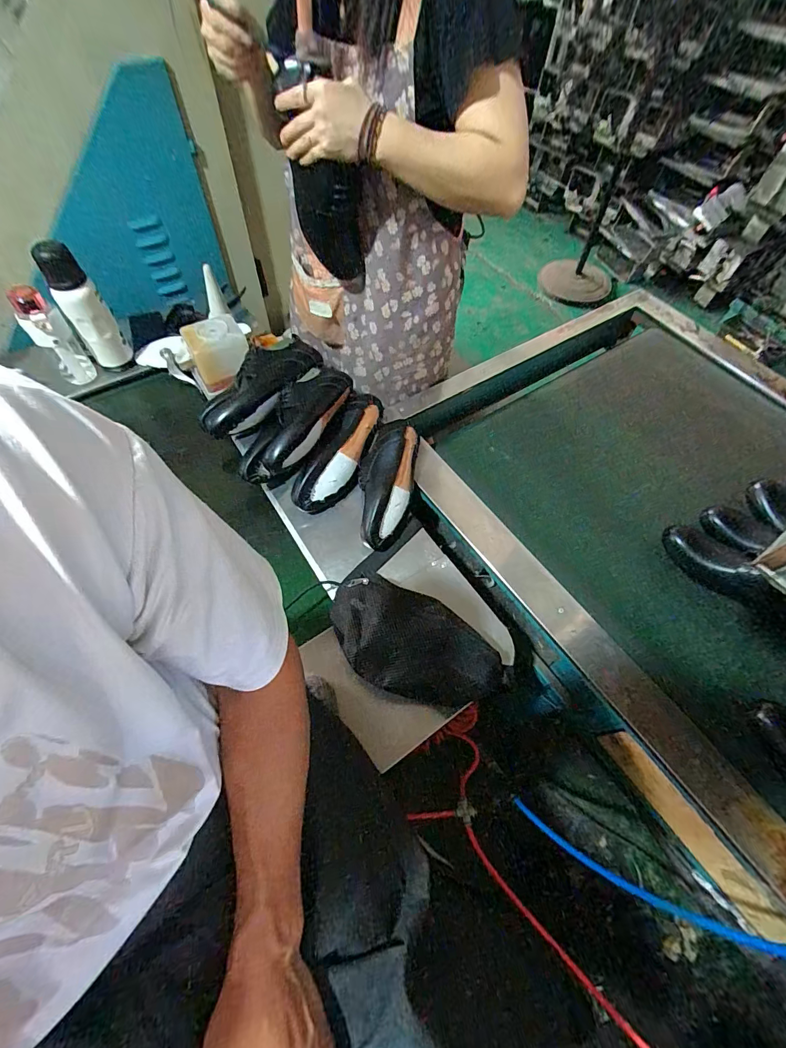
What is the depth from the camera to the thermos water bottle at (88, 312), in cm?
85.7
